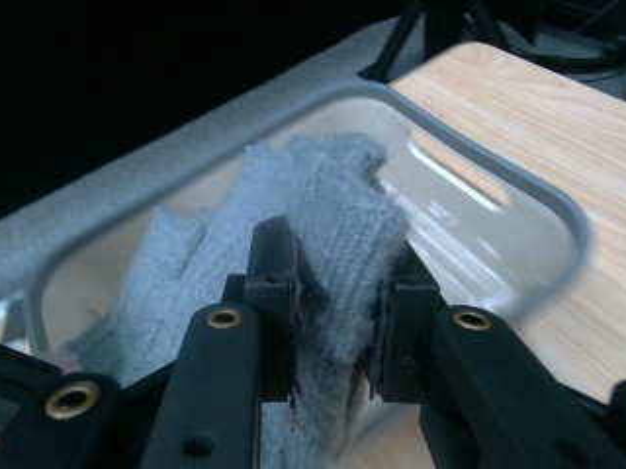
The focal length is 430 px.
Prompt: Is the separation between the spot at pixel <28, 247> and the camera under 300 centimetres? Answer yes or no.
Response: Yes.

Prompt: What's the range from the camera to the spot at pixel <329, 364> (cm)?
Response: 8.5

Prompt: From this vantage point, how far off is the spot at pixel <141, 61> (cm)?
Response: 80.9

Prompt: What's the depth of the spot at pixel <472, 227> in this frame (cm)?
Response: 28.7

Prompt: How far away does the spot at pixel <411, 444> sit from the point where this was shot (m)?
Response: 0.240

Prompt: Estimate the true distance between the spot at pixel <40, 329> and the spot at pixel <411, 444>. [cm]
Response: 21.8

